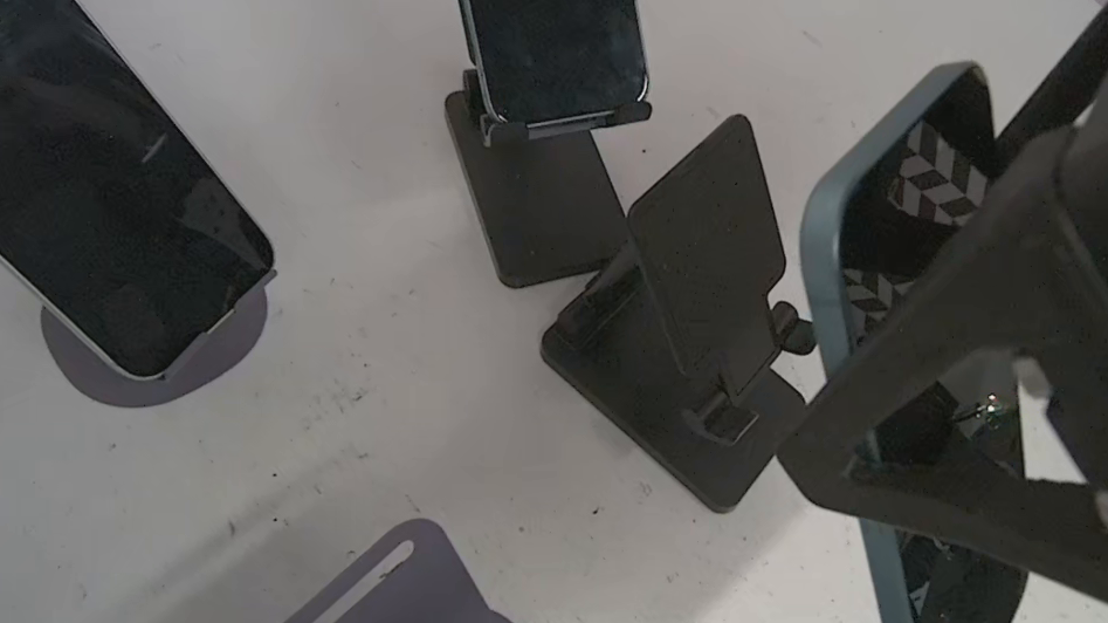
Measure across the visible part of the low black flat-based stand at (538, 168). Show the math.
True size ~ 7.2 cm
Edges: (470, 192), (597, 149)
Size in the image = sqrt((597 - 470)**2 + (192 - 149)**2) = 134 px
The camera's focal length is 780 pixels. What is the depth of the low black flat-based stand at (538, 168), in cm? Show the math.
Depth = focal length * true size / size in the image = 780 * 7.2 / 134 = 41.9 cm
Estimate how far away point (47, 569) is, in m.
0.293
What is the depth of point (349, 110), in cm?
41.4
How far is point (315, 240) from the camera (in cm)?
37.5
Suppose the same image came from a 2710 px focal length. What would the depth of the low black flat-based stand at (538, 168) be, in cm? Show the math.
Depth = focal length * true size / size in the image = 2710 * 7.2 / 134 = 145.6 cm
